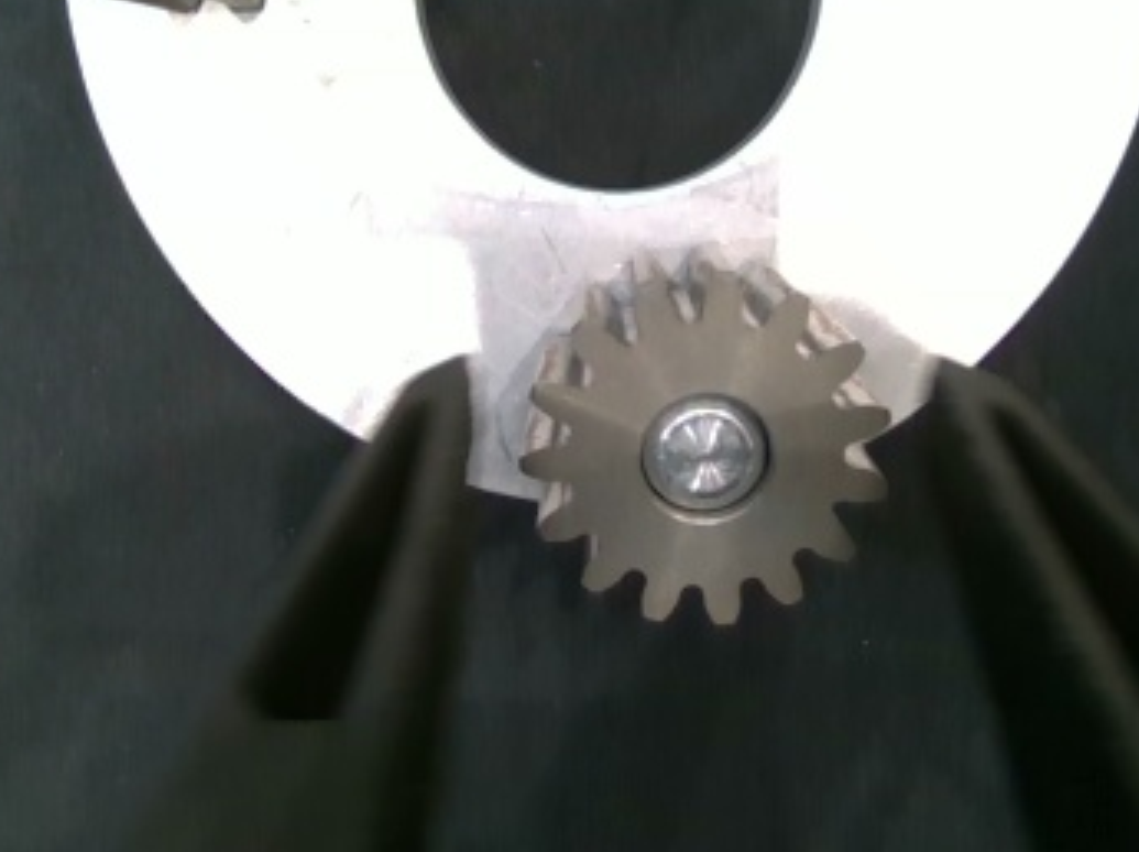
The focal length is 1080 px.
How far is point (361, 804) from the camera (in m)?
0.072
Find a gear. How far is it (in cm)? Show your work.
Position in the image: (704, 421)
Opposite edges: (531, 431), (861, 448)
Size in the image = sqrt((861 - 531)^2 + (448 - 431)^2) = 330 px
True size: about 3.8 cm
Distance from the camera = focal length * true size / size in the image = 1080 * 3.8 / 330 = 12.4 cm
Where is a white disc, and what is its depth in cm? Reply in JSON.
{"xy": [374, 249], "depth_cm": 13.8}
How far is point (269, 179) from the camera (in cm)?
13.5
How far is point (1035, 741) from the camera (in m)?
0.094
